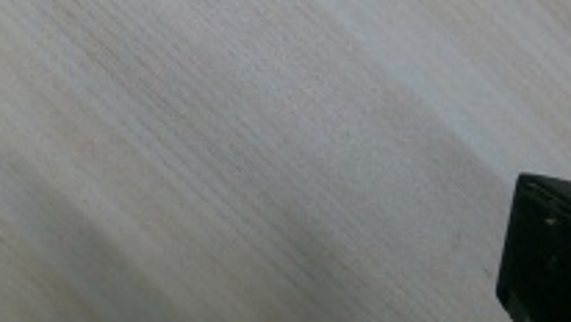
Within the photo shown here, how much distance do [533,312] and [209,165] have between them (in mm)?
65

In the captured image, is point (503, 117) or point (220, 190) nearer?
point (220, 190)

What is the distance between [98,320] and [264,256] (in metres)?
0.04

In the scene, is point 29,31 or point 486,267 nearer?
point 29,31

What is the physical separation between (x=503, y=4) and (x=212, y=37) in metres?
0.07

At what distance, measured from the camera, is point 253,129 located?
13.1 centimetres

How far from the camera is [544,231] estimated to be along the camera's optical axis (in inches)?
3.51

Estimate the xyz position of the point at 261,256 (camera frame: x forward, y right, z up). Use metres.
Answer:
(0.128, -0.005, -0.020)

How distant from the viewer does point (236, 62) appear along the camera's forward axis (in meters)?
0.13

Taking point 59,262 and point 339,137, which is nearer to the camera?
point 59,262

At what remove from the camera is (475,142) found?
146 mm

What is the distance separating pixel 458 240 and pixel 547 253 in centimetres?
5.2

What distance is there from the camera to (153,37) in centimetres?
12.8

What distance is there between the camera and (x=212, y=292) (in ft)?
0.41

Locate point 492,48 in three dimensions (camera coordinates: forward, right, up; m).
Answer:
(0.150, 0.046, 0.026)

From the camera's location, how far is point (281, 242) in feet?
0.43

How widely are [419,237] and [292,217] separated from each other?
0.03 m

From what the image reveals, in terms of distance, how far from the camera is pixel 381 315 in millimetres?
134

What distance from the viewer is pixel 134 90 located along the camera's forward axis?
0.411 feet

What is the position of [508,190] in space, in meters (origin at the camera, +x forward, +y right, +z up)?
(0.146, 0.049, -0.007)
